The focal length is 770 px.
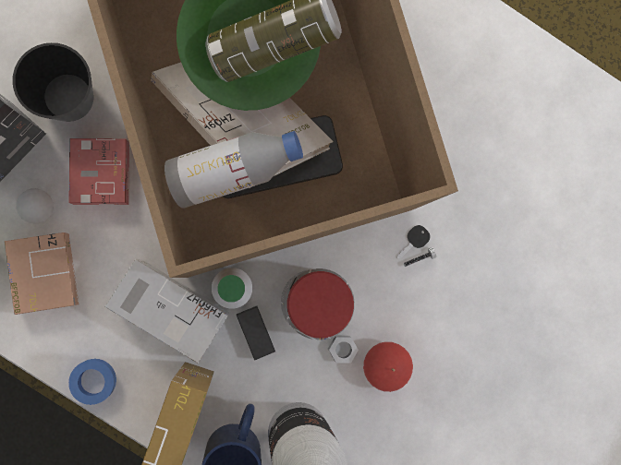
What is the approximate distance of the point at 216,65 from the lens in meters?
0.786

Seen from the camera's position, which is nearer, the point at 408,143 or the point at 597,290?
the point at 408,143

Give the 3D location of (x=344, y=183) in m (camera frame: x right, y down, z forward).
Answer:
(0.043, -0.063, 0.983)

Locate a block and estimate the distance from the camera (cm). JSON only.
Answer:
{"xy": [255, 332], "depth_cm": 94.0}

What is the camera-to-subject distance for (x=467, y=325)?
98.8 cm

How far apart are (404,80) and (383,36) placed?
63 millimetres

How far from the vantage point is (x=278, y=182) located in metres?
0.968

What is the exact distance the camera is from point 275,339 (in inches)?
38.06

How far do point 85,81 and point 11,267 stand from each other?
0.246 meters

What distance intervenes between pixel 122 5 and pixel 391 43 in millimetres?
369

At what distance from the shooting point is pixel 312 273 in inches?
34.52

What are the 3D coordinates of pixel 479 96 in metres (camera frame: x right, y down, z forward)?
(0.222, -0.180, 1.008)

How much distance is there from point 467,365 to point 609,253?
24.3 cm

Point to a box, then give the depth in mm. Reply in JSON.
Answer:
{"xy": [99, 171], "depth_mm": 933}

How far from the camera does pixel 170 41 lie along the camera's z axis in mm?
975

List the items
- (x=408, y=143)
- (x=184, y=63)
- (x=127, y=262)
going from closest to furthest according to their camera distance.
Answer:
(x=184, y=63) < (x=408, y=143) < (x=127, y=262)

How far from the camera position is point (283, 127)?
35.56 inches

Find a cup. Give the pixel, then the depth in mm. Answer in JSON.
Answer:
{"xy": [54, 82], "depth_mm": 959}

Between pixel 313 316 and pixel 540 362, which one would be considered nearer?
pixel 313 316

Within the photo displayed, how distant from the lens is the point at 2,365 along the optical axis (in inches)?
72.89
